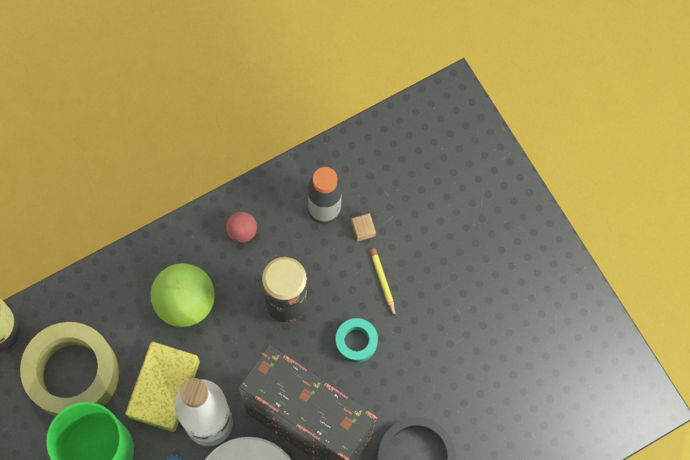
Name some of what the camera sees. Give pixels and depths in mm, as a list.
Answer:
- sponge (161, 386): 1661 mm
- can (284, 289): 1601 mm

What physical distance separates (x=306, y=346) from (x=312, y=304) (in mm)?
55

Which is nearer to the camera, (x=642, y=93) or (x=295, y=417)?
(x=295, y=417)

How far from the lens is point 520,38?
2560mm

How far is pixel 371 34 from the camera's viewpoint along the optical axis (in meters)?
2.56

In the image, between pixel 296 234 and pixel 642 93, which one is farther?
pixel 642 93

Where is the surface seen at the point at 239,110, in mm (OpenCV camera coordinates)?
(-197, -224, 2505)

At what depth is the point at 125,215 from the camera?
2.44m

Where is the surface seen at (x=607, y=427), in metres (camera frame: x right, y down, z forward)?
(0.333, 0.250, 1.697)

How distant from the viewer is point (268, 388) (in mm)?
1505

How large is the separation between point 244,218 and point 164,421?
0.28 m

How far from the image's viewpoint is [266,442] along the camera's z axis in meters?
1.65

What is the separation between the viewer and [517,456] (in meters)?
1.69

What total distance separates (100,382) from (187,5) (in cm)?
110.2

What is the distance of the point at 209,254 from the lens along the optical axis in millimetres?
1750

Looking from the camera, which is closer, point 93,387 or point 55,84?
point 93,387

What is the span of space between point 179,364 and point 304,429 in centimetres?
24.6

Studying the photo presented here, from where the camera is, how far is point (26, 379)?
1.65m
